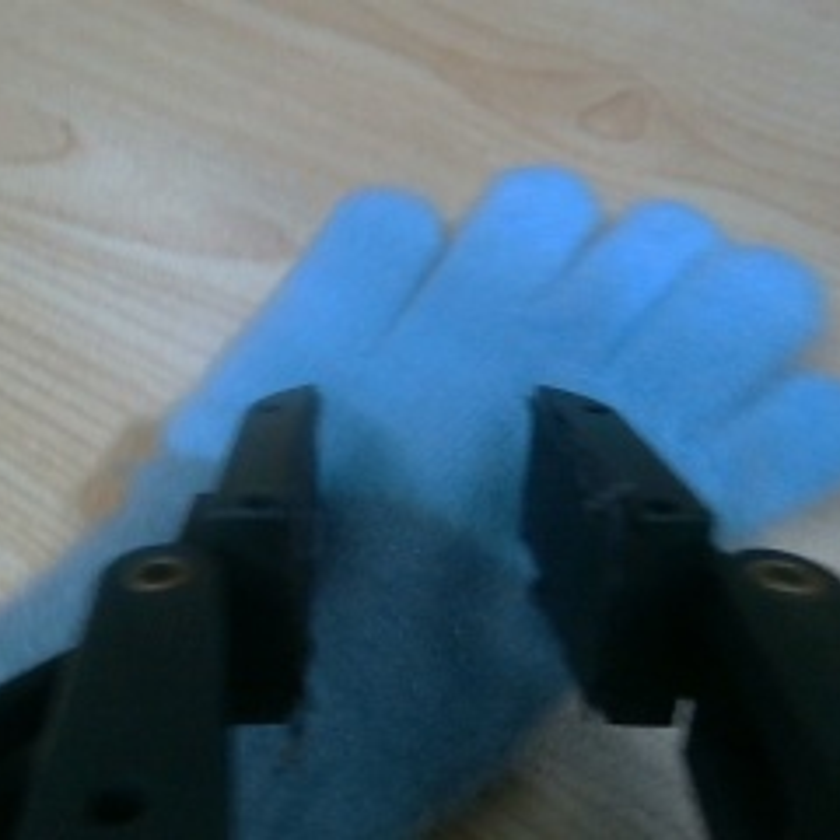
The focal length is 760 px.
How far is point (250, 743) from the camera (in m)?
0.085
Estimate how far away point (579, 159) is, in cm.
14.1
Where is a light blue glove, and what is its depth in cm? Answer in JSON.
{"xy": [642, 313], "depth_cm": 10.7}
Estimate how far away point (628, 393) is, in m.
0.101
